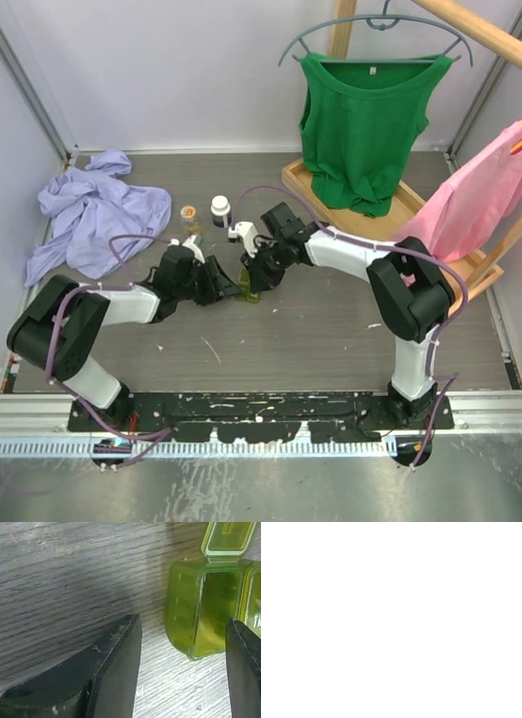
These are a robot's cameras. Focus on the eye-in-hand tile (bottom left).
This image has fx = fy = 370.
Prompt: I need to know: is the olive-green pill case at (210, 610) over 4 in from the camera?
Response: yes

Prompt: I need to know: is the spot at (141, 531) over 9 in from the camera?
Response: no

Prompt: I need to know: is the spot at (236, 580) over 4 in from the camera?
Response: yes

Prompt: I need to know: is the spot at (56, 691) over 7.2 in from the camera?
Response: no

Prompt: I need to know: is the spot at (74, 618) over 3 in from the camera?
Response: yes

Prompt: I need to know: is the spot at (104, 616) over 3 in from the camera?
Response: yes

